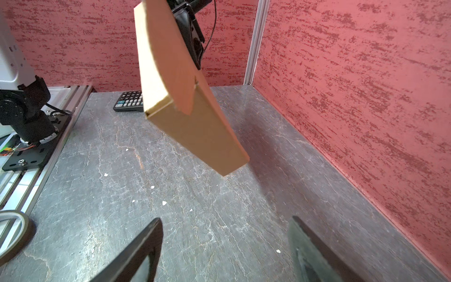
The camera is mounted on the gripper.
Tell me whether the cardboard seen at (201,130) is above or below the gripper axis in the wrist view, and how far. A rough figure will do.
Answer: up 0.03 m
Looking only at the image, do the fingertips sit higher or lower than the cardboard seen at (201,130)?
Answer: lower
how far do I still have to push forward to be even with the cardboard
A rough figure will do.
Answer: around 0.06 m
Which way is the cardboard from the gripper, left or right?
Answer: left
